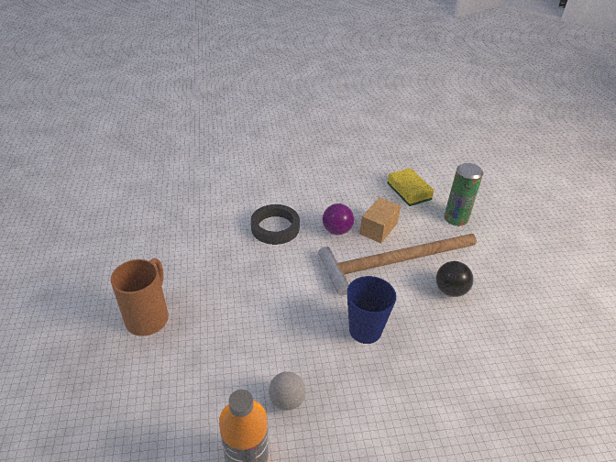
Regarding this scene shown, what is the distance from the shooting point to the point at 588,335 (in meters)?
0.919

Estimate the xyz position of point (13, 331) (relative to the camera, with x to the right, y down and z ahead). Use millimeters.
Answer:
(-517, 176, 882)

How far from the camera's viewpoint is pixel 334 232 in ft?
3.494

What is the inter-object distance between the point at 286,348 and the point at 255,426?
24.3cm

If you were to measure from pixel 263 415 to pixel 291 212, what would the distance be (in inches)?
20.94

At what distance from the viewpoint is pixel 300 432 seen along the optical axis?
30.16 inches

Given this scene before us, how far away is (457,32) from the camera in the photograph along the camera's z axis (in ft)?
6.441

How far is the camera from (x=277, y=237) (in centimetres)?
105.4

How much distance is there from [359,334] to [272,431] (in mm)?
215

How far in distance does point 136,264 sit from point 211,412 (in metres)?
0.278

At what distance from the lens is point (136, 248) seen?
1044 mm

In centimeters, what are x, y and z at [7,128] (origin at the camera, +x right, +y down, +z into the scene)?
(-82.3, -28.0, 137.7)

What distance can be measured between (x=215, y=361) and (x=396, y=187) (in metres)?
0.593

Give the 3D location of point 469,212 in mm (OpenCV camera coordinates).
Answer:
(342, -40, 1103)

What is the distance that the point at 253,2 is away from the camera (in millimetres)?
2176

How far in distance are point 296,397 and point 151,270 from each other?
12.93 inches

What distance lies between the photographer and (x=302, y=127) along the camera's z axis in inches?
55.84

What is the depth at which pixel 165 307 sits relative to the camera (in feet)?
2.932
